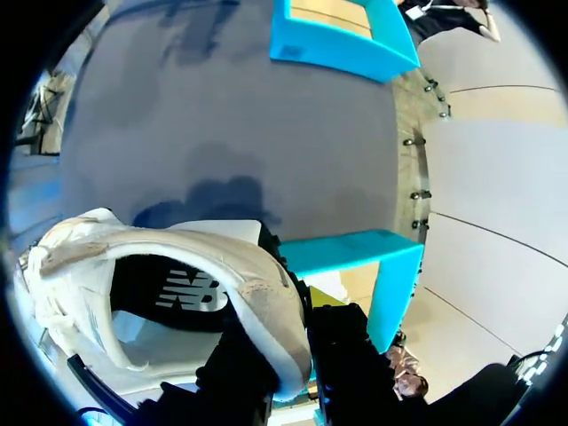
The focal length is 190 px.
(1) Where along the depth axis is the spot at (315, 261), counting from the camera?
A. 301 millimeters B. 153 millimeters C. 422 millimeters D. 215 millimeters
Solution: A.
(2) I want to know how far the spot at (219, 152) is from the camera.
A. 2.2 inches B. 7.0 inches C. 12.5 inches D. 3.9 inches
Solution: C.
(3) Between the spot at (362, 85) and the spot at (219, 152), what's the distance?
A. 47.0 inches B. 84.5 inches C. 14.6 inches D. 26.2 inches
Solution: C.
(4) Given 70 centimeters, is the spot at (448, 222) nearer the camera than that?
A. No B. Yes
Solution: A.
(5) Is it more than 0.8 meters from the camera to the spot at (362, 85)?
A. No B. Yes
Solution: A.
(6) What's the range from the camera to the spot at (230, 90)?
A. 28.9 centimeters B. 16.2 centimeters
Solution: A.
